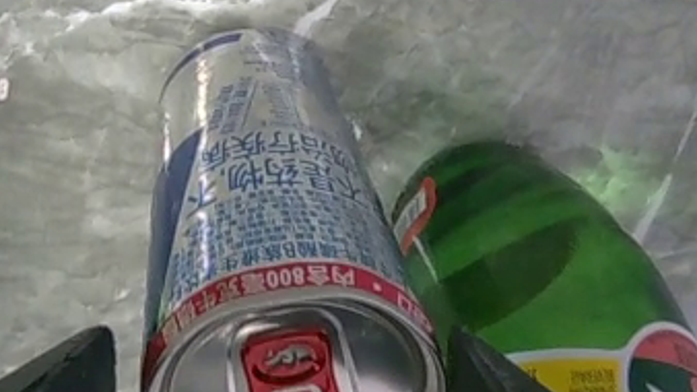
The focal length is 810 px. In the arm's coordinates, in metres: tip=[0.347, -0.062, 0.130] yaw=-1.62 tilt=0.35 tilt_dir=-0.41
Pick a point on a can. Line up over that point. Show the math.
Can: pixel (291, 357)
Where the gripper would land: (274, 345)
Offset right in the image ≈ 0.002 m
Offset up in the image ≈ 0.009 m
Image right, in the arm's axes = (cos(yaw), sin(yaw)) = (cos(-1.62), sin(-1.62)) = (-0.049, -0.999)
Image up, in the arm's axes = (-sin(yaw), cos(yaw)) = (0.999, -0.049)
Move = offset right · image right + offset up · image up = 0.002 · (-0.049, -0.999) + 0.009 · (0.999, -0.049) = (0.009, -0.002) m
Target = tip + move = (0.347, -0.062) + (0.009, -0.002) = (0.356, -0.064) m
Distance to move = √(0.009² + (-0.002)²) = 0.009 m
Lined up already (within 0.02 m)? 0.009 < 0.02, so yes
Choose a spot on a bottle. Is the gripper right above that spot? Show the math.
Bottle: pixel (516, 258)
Where the gripper would land: (274, 345)
Offset right in the image ≈ 0.066 m
Offset up in the image ≈ -0.019 m (measured in the arm's xy plane; from this camera angle, the point appears above the landing spot)
Image right, in the arm's axes = (cos(yaw), sin(yaw)) = (cos(-1.62), sin(-1.62)) = (-0.049, -0.999)
Image up, in the arm's axes = (-sin(yaw), cos(yaw)) = (0.999, -0.049)
Move = offset right · image right + offset up · image up = 0.066 · (-0.049, -0.999) + (-0.019) · (0.999, -0.049) = (-0.022, -0.065) m
Target = tip + move = (0.347, -0.062) + (-0.022, -0.065) = (0.325, -0.127) m
Distance to move = √((-0.022)² + (-0.065)²) = 0.069 m
Lined up (within 0.02 m)? 0.069 ≥ 0.02, so no
